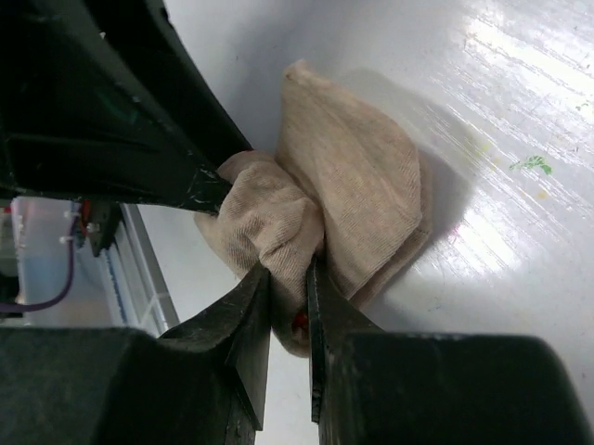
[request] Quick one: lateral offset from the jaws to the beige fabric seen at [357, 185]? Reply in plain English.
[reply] Taken left-right from the claw, the beige fabric seen at [357, 185] is located 0.024 meters to the right.
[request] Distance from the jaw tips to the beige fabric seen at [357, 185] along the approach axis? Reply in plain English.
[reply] For the fingertips to be even with the beige fabric seen at [357, 185], the arm must advance 0.008 meters.
